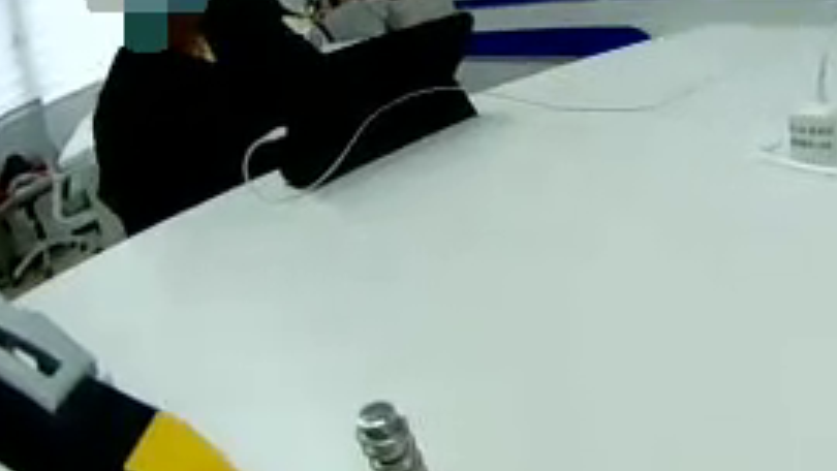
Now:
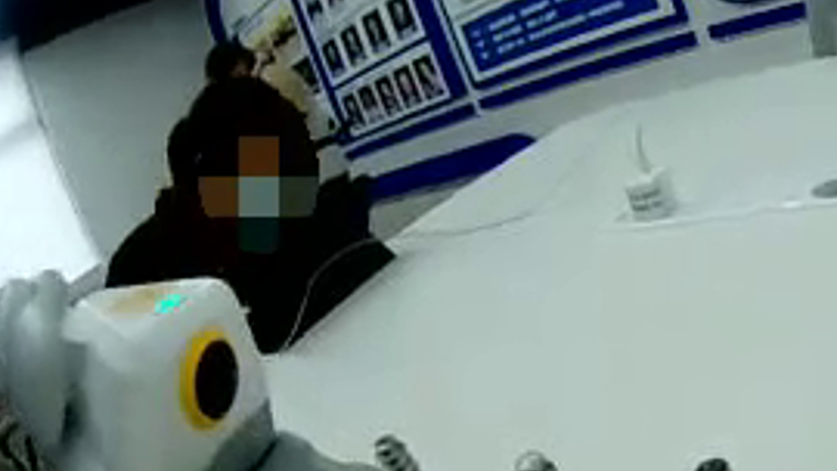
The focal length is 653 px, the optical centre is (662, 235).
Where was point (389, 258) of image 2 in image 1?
[468, 115]
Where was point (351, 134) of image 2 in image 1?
out of view
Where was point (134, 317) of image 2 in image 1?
moved
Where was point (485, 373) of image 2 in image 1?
[557, 306]
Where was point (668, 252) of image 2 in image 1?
[832, 212]
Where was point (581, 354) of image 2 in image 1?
[702, 324]
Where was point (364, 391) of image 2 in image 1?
[389, 277]
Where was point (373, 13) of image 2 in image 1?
out of view
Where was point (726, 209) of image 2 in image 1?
out of view
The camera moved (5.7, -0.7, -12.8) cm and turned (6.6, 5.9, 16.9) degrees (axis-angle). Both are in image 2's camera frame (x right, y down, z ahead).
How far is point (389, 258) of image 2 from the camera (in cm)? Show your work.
Match in image 1: (468, 115)
Lens distortion: too large to triangulate
Depth by eye ≈ 82.0 cm
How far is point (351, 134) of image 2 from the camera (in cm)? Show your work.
Match in image 1: out of view, so can't triangulate
Depth by eye ≈ 366.3 cm
